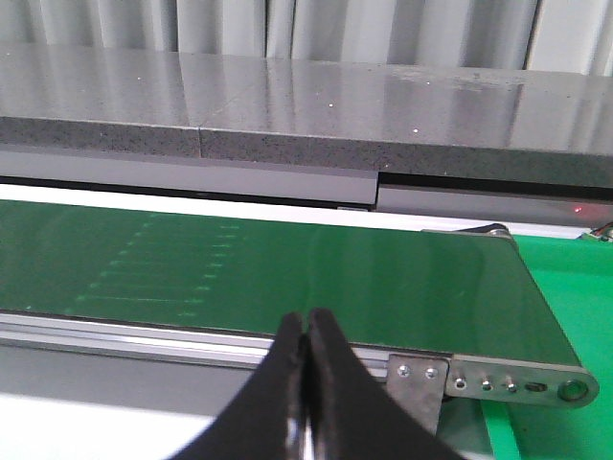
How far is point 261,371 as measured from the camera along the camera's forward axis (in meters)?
0.085

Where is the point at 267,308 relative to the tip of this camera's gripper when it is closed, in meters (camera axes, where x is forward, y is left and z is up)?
(0.190, 0.026, -0.026)

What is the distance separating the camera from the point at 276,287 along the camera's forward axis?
32.7 cm

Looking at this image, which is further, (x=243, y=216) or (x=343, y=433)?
(x=243, y=216)

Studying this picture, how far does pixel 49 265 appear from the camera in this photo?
0.341 metres

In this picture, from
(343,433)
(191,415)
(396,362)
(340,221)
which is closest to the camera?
(343,433)

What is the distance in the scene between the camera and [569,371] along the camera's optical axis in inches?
10.37

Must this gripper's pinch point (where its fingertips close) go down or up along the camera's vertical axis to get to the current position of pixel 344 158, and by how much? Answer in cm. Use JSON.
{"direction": "up", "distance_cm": 10.4}

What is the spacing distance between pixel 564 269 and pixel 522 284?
173 mm

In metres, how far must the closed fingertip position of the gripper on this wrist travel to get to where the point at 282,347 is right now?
0.026

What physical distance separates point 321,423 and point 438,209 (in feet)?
1.794

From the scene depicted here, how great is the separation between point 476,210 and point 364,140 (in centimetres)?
17.0

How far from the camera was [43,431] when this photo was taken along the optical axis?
302 mm

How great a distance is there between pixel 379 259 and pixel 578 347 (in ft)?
0.599

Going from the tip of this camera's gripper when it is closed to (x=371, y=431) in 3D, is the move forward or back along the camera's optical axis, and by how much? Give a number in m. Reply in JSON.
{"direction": "back", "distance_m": 0.050}

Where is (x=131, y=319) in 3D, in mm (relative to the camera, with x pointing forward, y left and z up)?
(292, 106, -62)

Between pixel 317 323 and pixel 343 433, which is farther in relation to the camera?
pixel 317 323

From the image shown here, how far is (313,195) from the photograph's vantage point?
1.986 ft

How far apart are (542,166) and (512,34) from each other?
64.5 centimetres

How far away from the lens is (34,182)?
2.109 feet

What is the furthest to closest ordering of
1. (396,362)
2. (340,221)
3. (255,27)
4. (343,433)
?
1. (255,27)
2. (340,221)
3. (396,362)
4. (343,433)

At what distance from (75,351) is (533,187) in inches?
20.28

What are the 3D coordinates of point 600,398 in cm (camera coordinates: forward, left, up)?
(33.7, -21.0, -12.7)

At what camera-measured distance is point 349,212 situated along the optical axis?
1.963 feet

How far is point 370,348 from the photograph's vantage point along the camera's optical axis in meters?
0.278

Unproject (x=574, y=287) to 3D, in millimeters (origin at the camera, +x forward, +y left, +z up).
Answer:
(459, -261, -66)
